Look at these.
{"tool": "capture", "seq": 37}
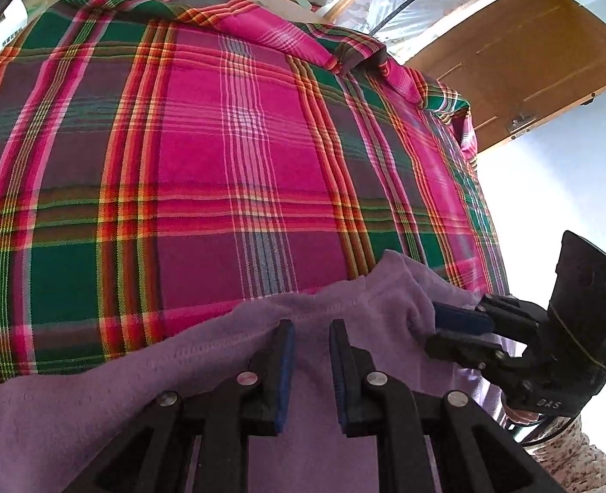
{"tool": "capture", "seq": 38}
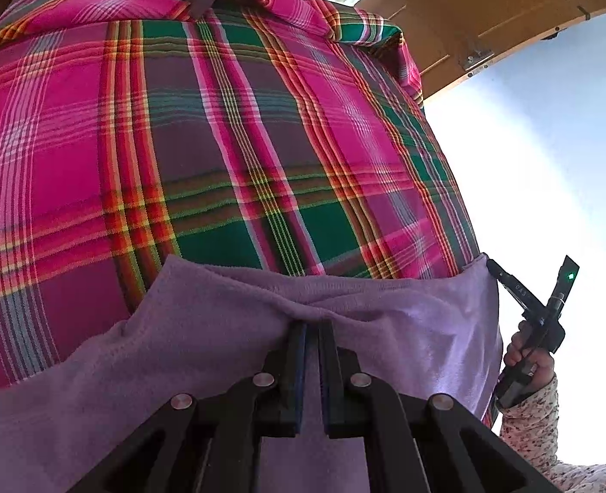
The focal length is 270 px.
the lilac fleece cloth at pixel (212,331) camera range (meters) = 0.100
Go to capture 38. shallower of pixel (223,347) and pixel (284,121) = pixel (223,347)
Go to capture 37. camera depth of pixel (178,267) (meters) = 0.114
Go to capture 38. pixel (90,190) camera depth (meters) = 0.091
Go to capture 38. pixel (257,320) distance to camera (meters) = 0.111
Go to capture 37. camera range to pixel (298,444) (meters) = 0.097
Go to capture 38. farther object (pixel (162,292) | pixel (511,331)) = pixel (511,331)
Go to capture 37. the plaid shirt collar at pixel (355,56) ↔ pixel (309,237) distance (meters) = 0.249
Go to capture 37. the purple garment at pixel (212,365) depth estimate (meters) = 0.091
